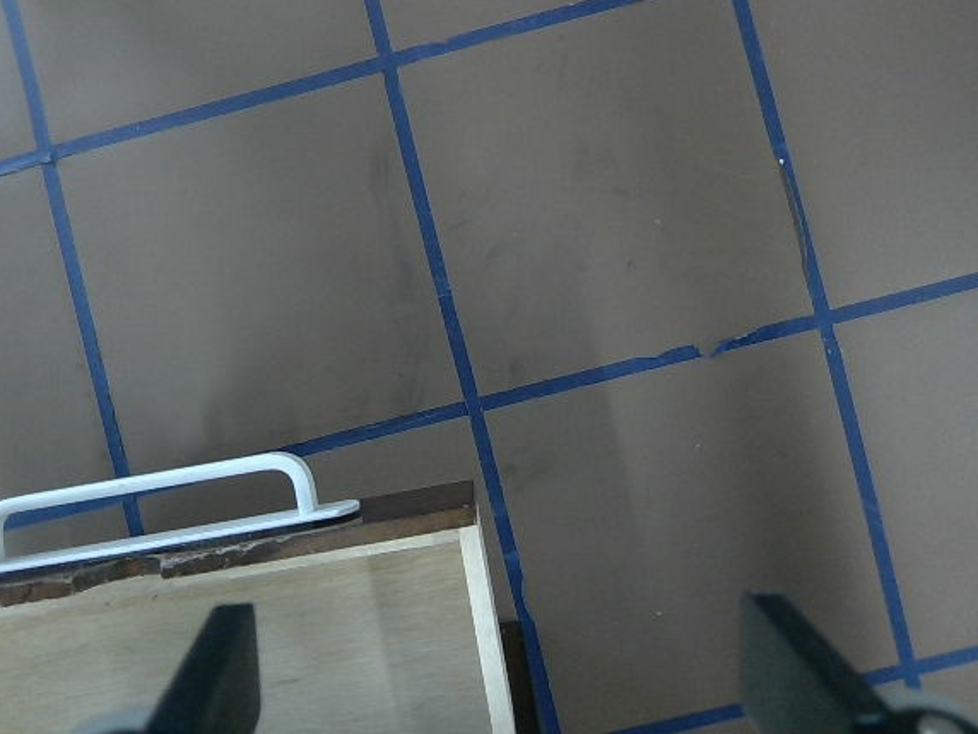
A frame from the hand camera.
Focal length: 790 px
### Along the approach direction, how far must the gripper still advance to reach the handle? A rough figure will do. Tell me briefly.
Roughly 0.22 meters ahead of the tips.

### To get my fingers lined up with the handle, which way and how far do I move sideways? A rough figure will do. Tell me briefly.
From here, 0.09 meters to the left.

